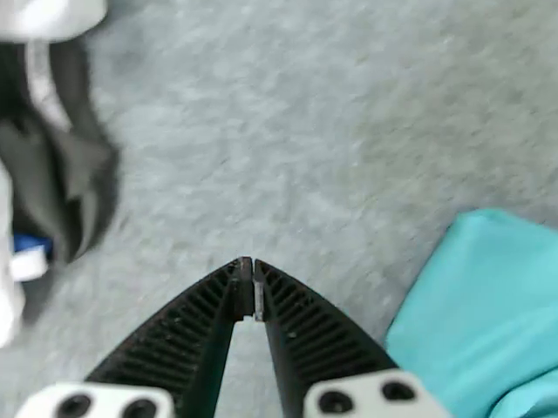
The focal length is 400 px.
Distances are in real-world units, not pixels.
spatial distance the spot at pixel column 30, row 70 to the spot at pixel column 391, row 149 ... 18.3 cm
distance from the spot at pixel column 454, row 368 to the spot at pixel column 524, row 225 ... 9.4 cm
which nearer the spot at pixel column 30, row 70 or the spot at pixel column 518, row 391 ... the spot at pixel column 30, row 70
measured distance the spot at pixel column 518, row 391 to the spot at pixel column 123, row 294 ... 24.1 cm
